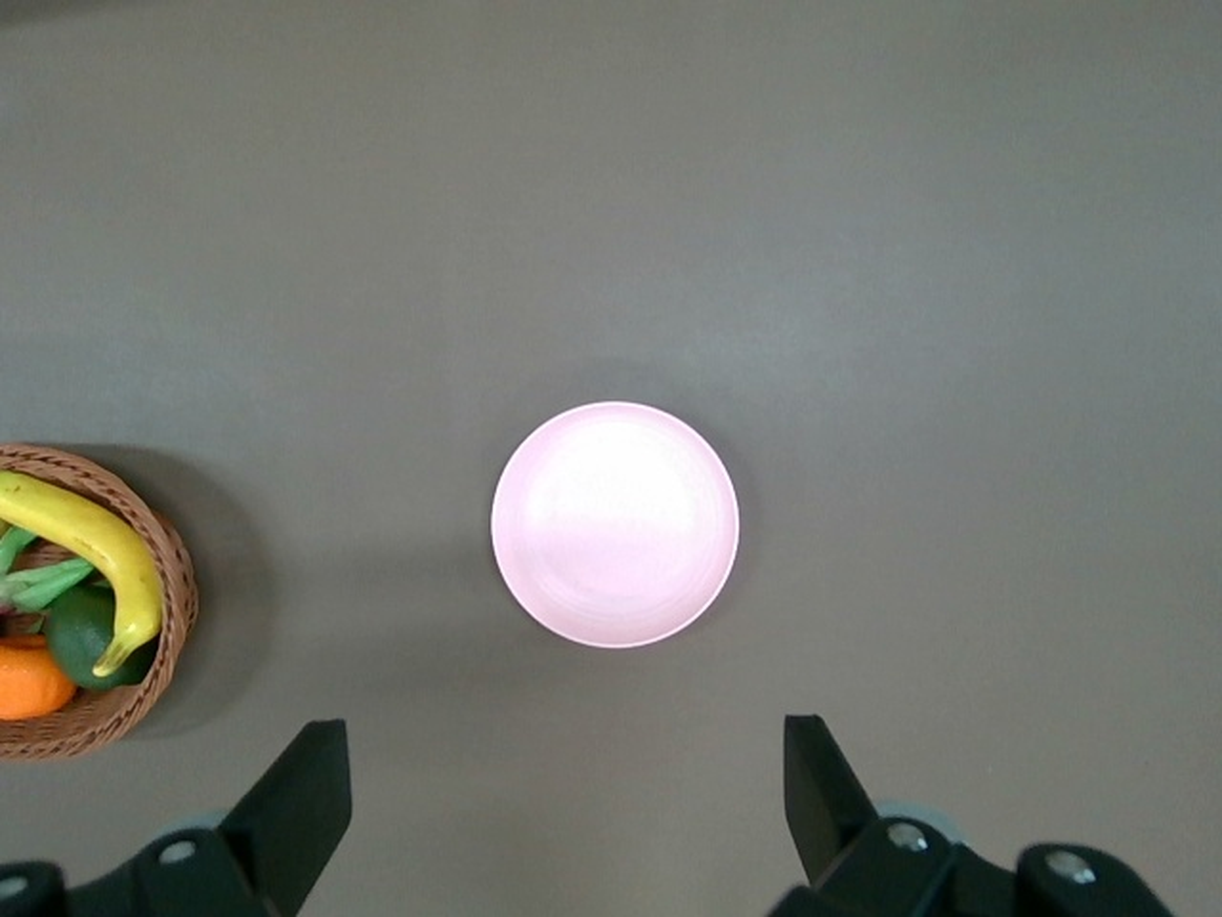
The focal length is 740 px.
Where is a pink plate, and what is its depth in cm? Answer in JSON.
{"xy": [613, 507], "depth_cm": 60.6}
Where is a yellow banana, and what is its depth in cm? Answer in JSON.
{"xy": [48, 511], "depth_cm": 56.8}
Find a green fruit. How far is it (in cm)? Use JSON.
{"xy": [79, 629], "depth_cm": 55.8}
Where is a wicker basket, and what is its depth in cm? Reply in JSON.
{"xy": [96, 717], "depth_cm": 58.2}
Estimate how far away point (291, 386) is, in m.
0.62
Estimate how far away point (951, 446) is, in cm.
60.1
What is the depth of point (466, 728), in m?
0.63
